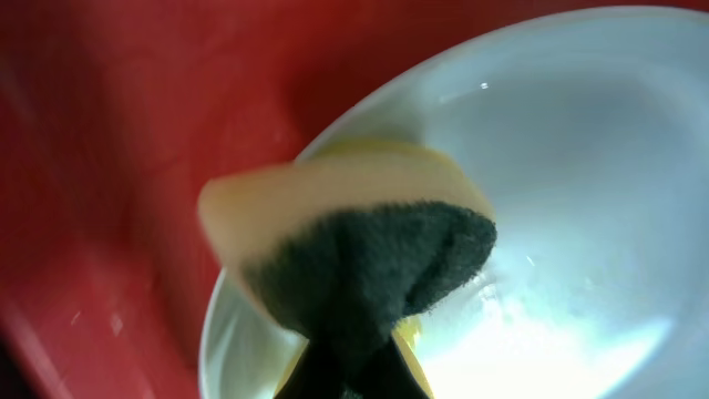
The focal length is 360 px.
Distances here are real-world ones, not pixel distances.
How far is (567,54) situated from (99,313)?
0.490ft

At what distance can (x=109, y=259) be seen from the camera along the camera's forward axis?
9.7 centimetres

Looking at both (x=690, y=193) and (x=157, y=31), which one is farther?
(x=690, y=193)

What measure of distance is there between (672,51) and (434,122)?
0.065m

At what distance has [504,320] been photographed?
0.123 meters

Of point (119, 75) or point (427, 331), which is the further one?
point (427, 331)

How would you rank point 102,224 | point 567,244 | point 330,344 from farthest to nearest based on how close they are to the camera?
point 567,244, point 102,224, point 330,344

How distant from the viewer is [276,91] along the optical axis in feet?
0.288

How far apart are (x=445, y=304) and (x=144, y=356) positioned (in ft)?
0.317

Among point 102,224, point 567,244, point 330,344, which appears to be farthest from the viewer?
point 567,244

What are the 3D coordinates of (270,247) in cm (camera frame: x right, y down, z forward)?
(-2.1, 1.2, 8.8)

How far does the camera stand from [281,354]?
0.113 metres

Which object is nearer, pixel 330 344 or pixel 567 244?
pixel 330 344

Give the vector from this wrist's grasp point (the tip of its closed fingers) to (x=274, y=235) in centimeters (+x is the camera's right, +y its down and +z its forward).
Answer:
(-1.9, -2.5, -0.7)

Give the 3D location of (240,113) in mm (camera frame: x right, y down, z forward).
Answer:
(-28, -21, 89)

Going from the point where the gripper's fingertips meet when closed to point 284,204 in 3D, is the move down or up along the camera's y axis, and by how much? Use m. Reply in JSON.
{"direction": "up", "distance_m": 0.033}

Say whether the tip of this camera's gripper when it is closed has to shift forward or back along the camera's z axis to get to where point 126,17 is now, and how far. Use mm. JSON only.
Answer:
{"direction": "back", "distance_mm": 18}

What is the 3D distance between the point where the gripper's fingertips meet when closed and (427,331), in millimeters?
36

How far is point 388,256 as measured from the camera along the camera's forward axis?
0.089 m

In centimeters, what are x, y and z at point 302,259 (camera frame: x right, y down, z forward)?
(-1.3, 1.4, 8.8)

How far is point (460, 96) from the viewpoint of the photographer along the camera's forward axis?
95mm

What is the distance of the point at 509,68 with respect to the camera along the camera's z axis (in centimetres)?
9.3

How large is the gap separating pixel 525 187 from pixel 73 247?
0.127 meters

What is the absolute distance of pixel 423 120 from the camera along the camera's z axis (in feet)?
0.314

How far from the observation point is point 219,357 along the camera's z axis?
0.112 metres

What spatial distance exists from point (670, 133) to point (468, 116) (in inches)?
2.45

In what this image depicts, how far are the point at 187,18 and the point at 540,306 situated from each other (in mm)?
134
